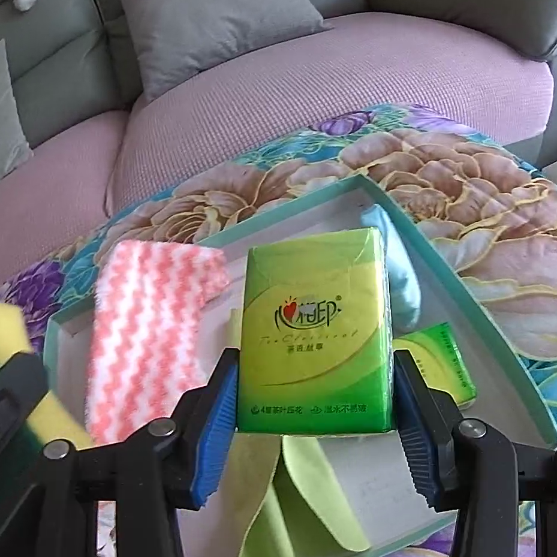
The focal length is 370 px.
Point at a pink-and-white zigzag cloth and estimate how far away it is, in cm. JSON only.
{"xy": [150, 324], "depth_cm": 22.1}
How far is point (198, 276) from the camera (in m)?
0.253
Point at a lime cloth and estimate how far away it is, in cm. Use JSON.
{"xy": [294, 509], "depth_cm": 15.4}
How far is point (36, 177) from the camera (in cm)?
55.1
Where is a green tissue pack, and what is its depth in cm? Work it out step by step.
Position in the image: (318, 336)
Endpoints: (240, 334), (390, 330)
Span in the image = √((390 − 240)² + (334 − 330)²) = 150 px
True span ≈ 4.6 cm
Distance = focal length × true span / span in the image = 370 × 4.6 / 150 = 11.3 cm
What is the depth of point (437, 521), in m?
0.131
